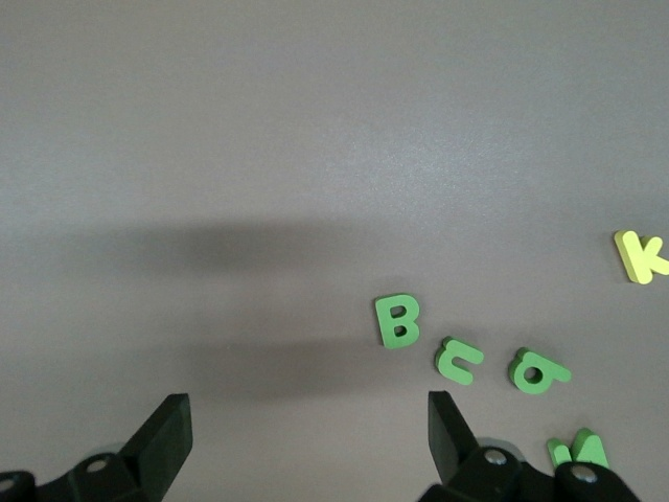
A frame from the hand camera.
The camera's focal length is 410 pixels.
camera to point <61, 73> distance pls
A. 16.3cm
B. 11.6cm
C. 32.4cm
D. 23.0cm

D. 23.0cm

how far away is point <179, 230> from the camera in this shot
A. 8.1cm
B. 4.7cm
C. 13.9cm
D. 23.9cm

D. 23.9cm

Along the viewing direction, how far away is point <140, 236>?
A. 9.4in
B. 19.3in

A. 9.4in

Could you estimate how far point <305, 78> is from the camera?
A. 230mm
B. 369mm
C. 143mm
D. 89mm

A. 230mm

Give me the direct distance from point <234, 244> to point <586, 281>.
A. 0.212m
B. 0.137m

A. 0.212m

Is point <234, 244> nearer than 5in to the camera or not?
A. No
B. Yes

A. No

